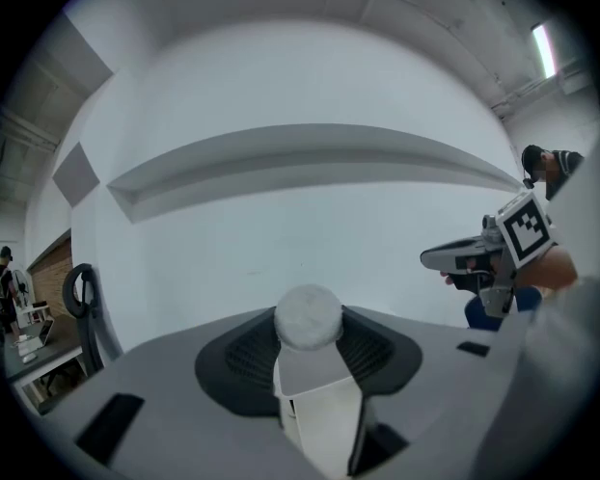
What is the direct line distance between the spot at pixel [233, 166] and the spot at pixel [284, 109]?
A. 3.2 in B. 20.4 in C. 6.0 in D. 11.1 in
D
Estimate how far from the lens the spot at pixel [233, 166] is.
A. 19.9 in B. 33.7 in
A
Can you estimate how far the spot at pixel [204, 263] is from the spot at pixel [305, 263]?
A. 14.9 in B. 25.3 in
A
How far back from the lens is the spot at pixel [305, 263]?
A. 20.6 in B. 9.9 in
A
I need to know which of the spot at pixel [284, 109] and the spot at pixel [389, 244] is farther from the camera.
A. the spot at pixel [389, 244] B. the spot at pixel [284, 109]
A
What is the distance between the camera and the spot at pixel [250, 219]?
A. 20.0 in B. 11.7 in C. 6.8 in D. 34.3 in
A
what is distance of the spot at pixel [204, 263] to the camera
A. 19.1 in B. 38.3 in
A
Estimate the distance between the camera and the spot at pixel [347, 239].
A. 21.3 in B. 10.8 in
A
